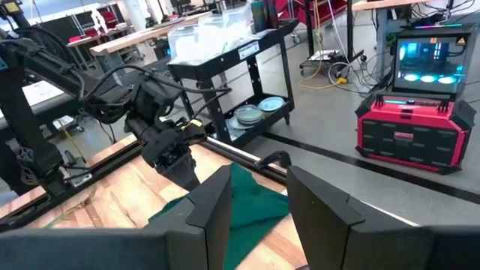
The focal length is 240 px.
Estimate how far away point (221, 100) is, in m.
3.11
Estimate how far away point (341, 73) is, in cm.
282.2
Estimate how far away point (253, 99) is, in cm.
234.8
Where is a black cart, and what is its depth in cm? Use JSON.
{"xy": [200, 72], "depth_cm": 149.4}
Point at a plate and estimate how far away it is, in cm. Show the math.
Pixel: (271, 104)
Endpoints: (259, 104), (283, 104)
Apparent size = 283 − 259 = 24 px
Actual size ≈ 20.3 cm
Distance from the camera = focal length × actual size ÷ apparent size = 240 × 20.3 ÷ 24 = 203.0 cm
